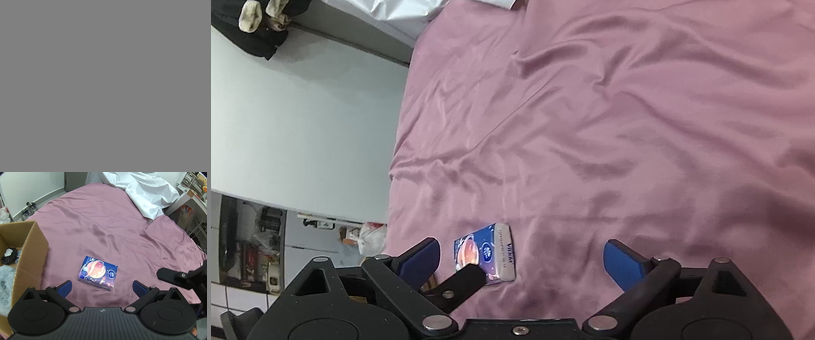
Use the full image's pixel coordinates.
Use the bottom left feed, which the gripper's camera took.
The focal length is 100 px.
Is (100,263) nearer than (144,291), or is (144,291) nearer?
(144,291)

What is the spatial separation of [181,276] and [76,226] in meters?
0.243

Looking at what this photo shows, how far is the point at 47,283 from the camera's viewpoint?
16.9cm

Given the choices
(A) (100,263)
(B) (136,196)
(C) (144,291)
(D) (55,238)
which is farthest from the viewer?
(B) (136,196)

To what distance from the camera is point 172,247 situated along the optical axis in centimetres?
26.8

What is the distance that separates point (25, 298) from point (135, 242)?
25.4 cm

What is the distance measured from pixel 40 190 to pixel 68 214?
3.670 ft

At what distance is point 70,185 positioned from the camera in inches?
39.72

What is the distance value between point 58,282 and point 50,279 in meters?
0.020

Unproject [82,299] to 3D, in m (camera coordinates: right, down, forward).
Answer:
(-0.037, 0.076, 0.165)

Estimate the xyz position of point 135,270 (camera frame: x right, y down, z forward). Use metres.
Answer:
(0.073, 0.026, 0.205)

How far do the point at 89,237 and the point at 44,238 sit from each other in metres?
0.105

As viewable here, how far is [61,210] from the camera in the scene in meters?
0.259

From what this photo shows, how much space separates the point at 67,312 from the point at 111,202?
1.225 feet

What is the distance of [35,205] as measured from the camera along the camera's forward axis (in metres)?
0.746

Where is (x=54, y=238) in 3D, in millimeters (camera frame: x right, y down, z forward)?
(-119, -48, 214)

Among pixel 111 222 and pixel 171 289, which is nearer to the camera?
pixel 171 289

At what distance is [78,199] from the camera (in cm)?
30.5

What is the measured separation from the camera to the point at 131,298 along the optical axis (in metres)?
0.175

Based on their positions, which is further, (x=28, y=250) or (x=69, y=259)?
(x=69, y=259)

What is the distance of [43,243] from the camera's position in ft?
0.517

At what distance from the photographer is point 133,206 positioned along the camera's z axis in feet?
1.122

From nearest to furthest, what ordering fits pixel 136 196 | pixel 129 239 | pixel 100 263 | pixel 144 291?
pixel 144 291 → pixel 100 263 → pixel 129 239 → pixel 136 196
